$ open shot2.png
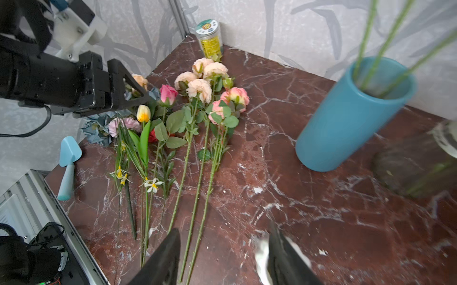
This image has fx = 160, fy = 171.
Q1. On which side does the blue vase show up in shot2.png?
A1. right

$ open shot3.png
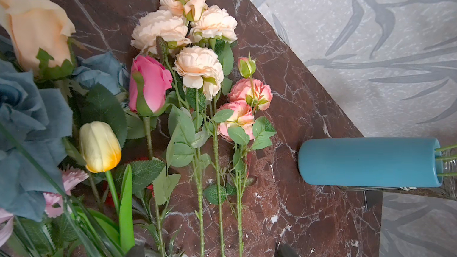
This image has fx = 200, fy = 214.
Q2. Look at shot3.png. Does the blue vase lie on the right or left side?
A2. right

